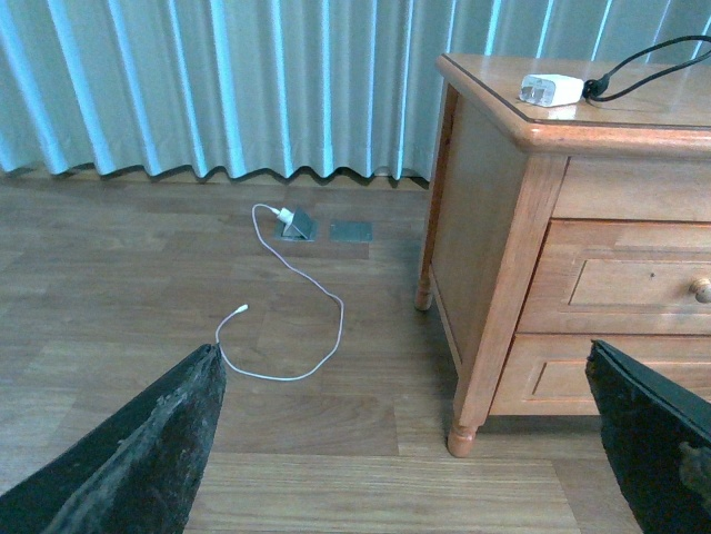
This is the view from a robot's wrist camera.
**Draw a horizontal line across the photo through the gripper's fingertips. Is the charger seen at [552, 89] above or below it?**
above

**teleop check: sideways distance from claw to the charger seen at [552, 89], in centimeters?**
right 17.0 centimeters

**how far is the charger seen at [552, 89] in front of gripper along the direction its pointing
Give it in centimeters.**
35.0 centimeters

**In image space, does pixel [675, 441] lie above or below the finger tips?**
below

